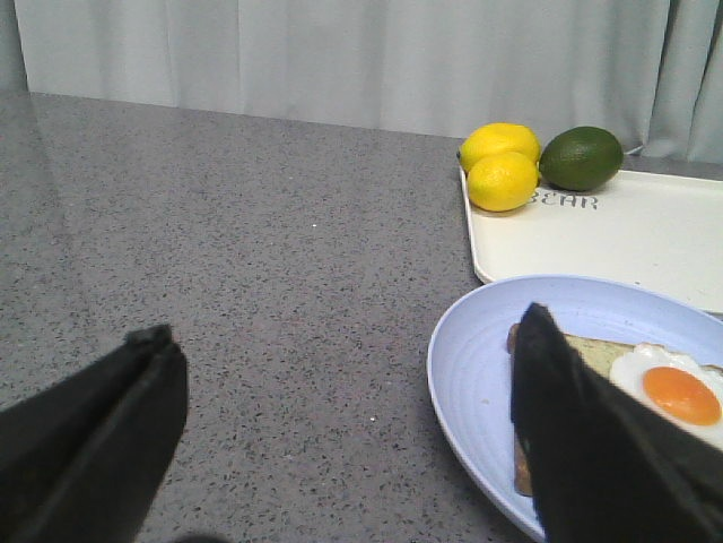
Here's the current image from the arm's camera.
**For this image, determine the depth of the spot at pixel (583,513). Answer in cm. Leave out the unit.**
8.4

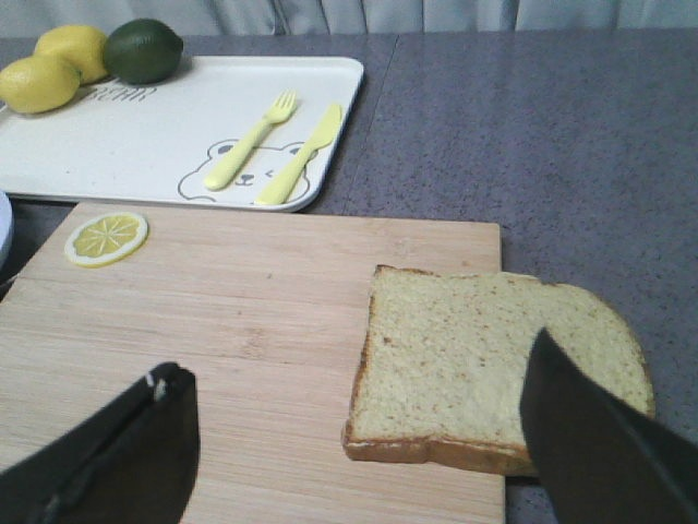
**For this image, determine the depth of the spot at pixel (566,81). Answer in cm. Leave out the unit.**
53.8

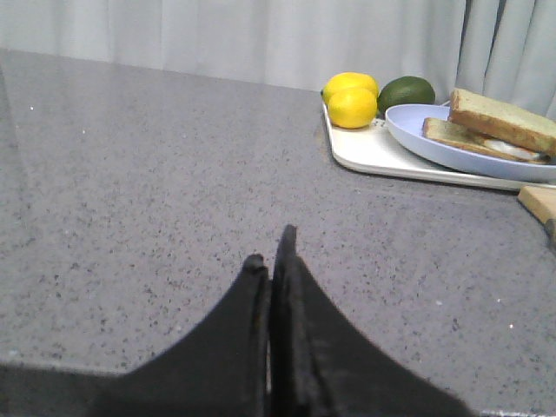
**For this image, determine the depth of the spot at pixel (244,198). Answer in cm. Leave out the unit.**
37.1

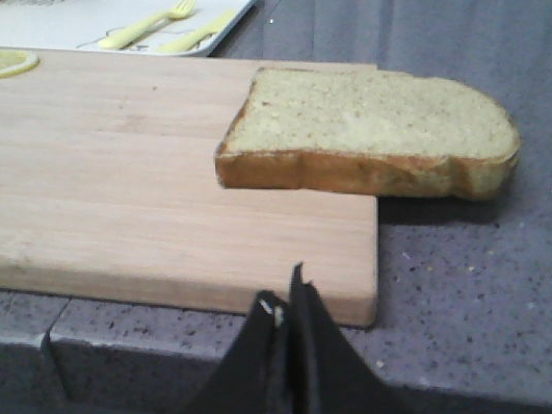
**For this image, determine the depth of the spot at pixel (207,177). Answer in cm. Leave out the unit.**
25.0

